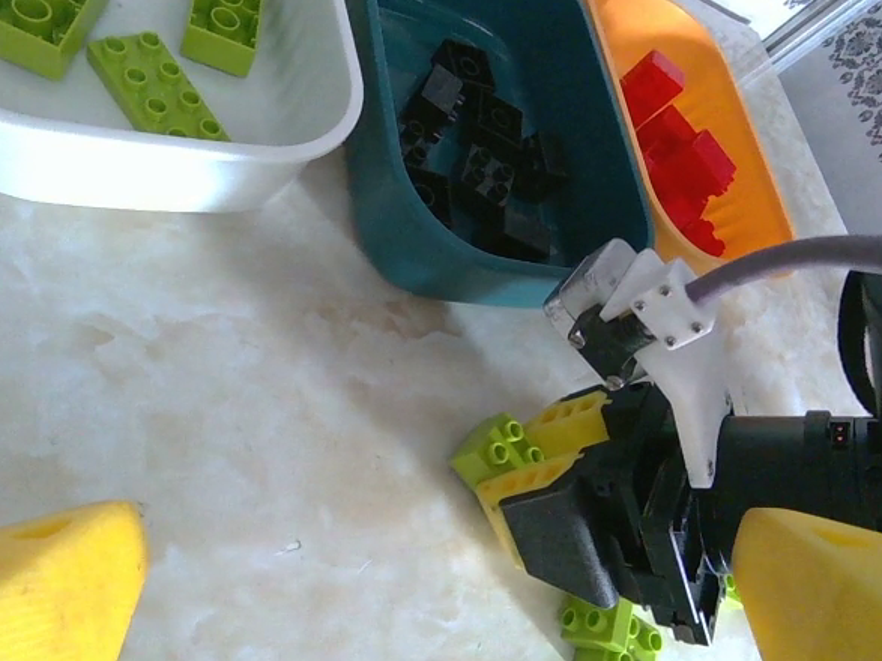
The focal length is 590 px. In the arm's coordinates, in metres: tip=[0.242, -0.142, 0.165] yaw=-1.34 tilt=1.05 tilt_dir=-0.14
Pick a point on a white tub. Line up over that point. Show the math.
White tub: at (45, 141)
Where the gripper would land: (206, 585)
Gap right in the picture ≈ -0.084 m
Gap up in the picture ≈ 0.117 m
Picture right, in the arm's axes = (cos(yaw), sin(yaw)) = (cos(-1.34), sin(-1.34)) = (0.229, -0.973)
Picture up, in the arm's axes = (-sin(yaw), cos(yaw)) = (0.973, 0.229)
Move = gap right * picture right + gap up * picture up = -0.084 * (0.229, -0.973) + 0.117 * (0.973, 0.229) = (0.095, 0.109) m
Target = tip + move = (0.242, -0.142) + (0.095, 0.109) = (0.337, -0.033) m
Distance to move = sqrt(0.095^2 + 0.109^2) = 0.145 m
Lined up already (within 0.02 m)? 0.145 >= 0.02, so no
